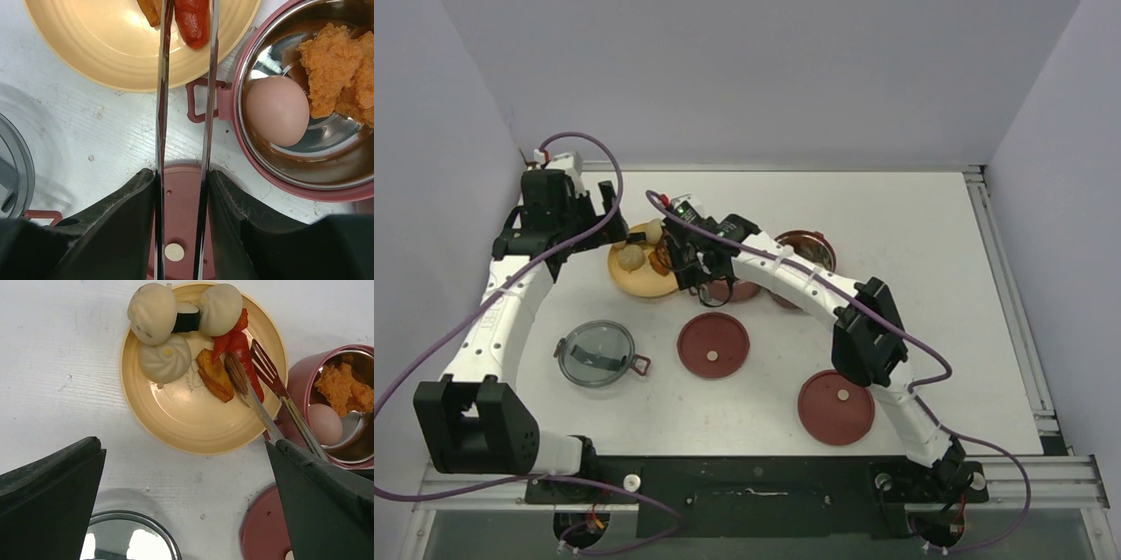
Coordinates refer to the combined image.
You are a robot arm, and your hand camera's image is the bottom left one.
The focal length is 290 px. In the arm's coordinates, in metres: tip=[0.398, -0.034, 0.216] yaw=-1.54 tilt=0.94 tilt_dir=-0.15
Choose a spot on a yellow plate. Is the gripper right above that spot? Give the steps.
Yellow plate: pixel (183, 414)
Going straight down, the gripper lands at: (155, 431)
Offset right in the picture ≈ 0.035 m
Offset up in the picture ≈ 0.019 m
Picture right, in the arm's axes = (cos(yaw), sin(yaw)) = (cos(-1.54), sin(-1.54)) = (0.031, -1.000)
Picture up, in the arm's axes = (-sin(yaw), cos(yaw)) = (1.000, 0.031)
Move = offset right × picture right + offset up × picture up = 0.035 × (0.031, -1.000) + 0.019 × (1.000, 0.031) = (0.020, -0.034) m
Target = tip + move = (0.398, -0.034) + (0.020, -0.034) = (0.418, -0.068) m
Distance to move = √(0.020² + (-0.034)²) = 0.039 m
Lined up (within 0.02 m)? 0.039 ≥ 0.02, so no
